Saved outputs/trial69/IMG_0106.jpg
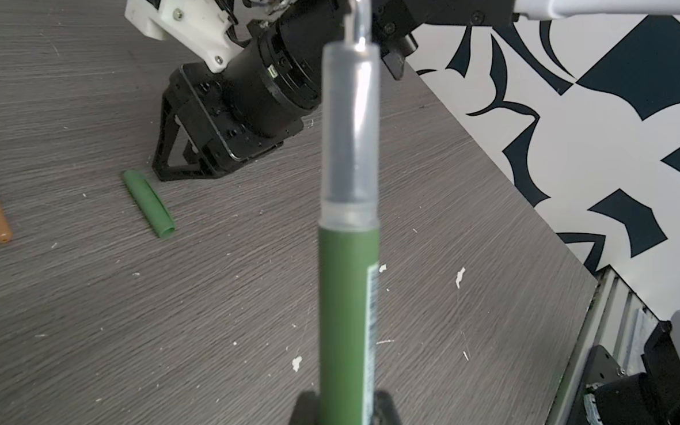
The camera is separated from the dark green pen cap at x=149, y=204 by 300 mm.
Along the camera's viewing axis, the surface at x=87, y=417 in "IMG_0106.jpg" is 222 mm out.
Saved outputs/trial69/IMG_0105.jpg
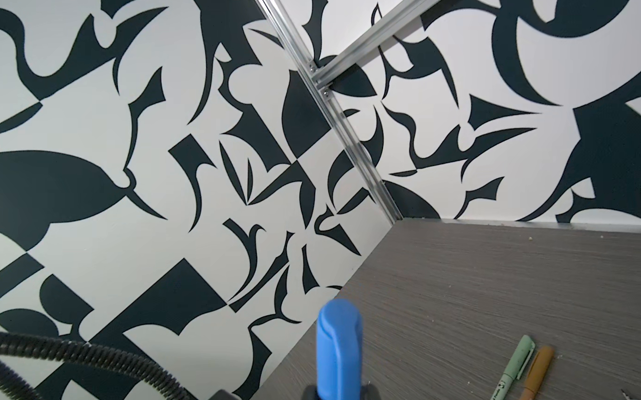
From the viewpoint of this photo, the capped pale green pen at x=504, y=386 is 349 mm away.
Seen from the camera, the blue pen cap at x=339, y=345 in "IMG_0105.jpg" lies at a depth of 76 mm.
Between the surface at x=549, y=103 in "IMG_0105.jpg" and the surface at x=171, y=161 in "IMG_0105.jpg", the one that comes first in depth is the surface at x=549, y=103 in "IMG_0105.jpg".
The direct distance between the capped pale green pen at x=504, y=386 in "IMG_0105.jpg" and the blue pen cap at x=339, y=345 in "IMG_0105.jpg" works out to 392 mm.
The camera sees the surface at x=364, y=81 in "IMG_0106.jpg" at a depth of 61 mm.
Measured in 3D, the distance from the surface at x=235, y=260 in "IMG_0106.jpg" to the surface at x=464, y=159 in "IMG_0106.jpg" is 430 mm.
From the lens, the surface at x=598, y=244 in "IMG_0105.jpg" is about 429 mm away.
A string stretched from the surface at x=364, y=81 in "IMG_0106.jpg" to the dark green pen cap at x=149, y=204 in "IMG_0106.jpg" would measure 283 mm.
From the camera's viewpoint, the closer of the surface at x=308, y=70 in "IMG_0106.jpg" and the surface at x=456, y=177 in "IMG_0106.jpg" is the surface at x=308, y=70 in "IMG_0106.jpg".
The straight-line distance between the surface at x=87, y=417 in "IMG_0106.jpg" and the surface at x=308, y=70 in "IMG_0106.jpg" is 225 mm.
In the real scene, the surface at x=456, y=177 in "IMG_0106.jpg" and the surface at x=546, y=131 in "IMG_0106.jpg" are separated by 220 mm, point to point.
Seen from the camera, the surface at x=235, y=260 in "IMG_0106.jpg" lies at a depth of 320 mm.
